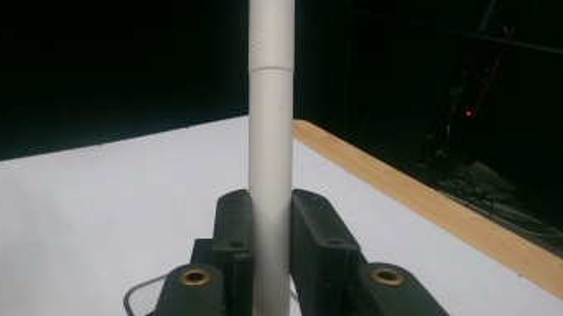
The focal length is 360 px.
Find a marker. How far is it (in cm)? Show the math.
Position in the image: (270, 165)
Opposite edges: (251, 197), (290, 197)
Apparent size = 290 - 251 = 39 px
Actual size ≈ 1.1 cm
Distance = focal length · actual size / apparent size = 360 · 1.1 / 39 = 10.2 cm
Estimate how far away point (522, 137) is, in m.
1.580
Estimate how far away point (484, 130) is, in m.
1.740
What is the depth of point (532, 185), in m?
1.571
